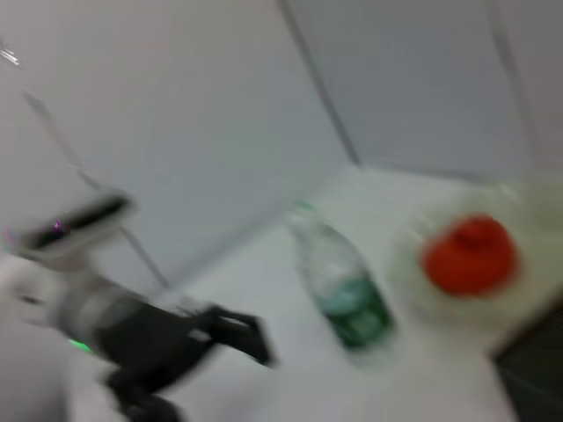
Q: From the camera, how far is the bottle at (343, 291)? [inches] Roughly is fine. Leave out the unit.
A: 19
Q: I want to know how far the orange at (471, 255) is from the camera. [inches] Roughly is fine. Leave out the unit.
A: 20
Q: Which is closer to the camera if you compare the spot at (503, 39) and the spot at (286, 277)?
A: spot at (503, 39)
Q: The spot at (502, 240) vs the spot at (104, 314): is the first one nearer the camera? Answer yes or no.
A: no
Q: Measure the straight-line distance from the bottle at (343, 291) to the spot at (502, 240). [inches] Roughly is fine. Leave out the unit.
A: 7
